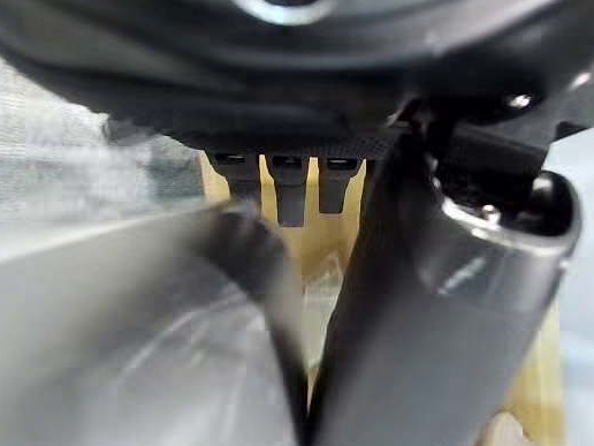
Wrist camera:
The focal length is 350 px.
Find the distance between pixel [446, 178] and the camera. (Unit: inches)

Estimated at 2.3 in.

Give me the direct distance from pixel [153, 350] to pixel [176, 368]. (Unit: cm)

Approximately 0.6 cm.

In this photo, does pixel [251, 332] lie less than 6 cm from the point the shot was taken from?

no

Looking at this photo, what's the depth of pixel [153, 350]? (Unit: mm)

I'd estimate 79 mm.

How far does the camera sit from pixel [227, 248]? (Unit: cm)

11.7 cm.

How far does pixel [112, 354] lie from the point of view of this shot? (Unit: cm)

The camera is 7.6 cm from pixel [112, 354].

